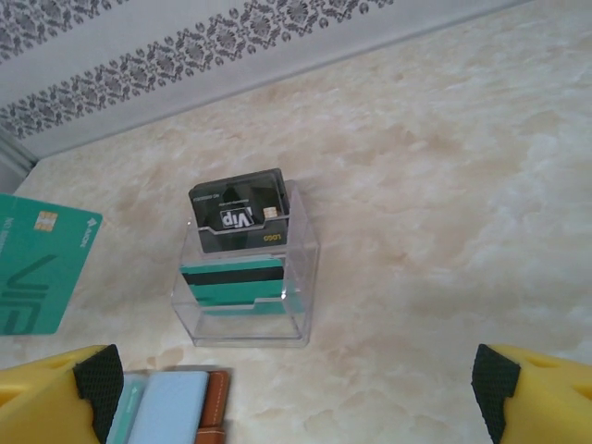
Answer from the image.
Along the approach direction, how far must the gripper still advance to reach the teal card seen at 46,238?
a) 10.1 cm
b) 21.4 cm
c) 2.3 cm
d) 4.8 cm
a) 10.1 cm
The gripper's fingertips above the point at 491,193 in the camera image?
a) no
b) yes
a) no
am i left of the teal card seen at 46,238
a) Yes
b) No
b) No
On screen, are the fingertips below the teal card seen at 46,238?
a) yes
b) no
a) yes
